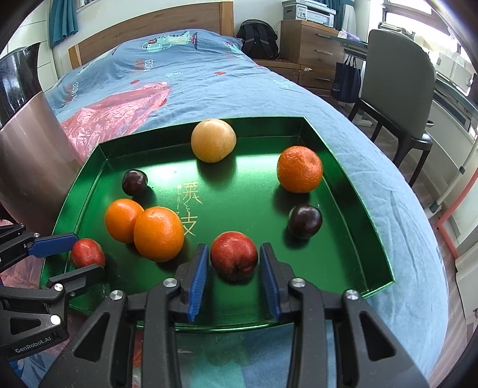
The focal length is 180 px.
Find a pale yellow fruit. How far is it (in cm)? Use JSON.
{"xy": [213, 140], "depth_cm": 18.3}
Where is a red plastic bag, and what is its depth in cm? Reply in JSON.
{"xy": [116, 113], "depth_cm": 31.9}
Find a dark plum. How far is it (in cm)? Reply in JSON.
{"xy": [134, 182], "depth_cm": 16.7}
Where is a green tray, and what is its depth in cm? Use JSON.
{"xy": [352, 209], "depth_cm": 13.9}
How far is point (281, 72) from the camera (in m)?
1.174
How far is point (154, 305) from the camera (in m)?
0.062
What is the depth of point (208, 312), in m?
0.112
